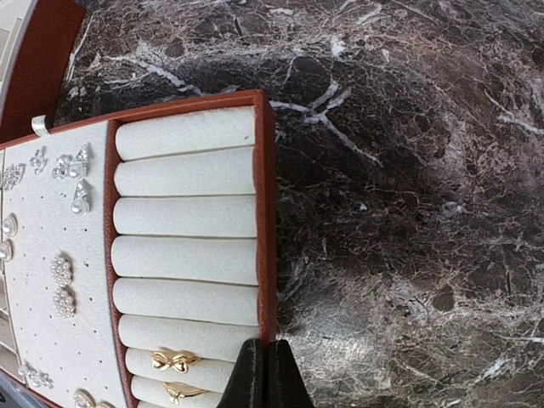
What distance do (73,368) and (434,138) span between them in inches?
8.91

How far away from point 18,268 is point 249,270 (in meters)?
0.125

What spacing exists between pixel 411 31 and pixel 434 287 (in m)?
0.161

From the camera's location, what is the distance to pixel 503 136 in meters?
0.136

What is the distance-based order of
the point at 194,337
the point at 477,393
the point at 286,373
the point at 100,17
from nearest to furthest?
1. the point at 286,373
2. the point at 194,337
3. the point at 477,393
4. the point at 100,17

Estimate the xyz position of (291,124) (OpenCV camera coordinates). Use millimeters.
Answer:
(16, -47, 168)

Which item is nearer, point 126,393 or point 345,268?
point 126,393

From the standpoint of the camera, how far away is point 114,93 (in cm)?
19.9

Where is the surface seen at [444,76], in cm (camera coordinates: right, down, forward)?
(11.2, -7.9, 14.4)

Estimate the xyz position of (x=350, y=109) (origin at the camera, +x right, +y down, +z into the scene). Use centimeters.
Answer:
(5.1, -5.6, 15.9)

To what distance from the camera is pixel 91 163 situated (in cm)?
10.0

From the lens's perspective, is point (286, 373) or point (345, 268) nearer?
point (286, 373)

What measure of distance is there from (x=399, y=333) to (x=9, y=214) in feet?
0.761

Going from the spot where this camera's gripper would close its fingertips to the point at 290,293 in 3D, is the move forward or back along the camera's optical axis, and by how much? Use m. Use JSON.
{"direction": "forward", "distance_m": 0.077}

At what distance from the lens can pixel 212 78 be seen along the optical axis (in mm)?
179

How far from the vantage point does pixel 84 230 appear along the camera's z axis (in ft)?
0.329

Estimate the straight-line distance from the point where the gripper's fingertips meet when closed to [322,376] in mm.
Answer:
103

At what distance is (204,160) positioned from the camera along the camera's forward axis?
0.093 metres

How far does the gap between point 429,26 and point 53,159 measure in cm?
22.5

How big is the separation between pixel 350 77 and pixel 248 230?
123mm

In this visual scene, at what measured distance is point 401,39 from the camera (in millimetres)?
149

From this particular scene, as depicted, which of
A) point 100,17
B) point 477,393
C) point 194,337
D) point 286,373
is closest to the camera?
point 286,373

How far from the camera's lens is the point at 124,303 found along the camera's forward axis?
96mm

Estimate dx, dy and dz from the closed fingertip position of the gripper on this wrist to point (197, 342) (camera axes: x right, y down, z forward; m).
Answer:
(-0.023, -0.004, -0.003)

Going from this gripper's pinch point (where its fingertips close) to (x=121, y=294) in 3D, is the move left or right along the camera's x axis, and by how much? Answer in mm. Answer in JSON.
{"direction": "left", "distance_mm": 54}

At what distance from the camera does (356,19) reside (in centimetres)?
15.6

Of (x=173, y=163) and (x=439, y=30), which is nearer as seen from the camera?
(x=173, y=163)
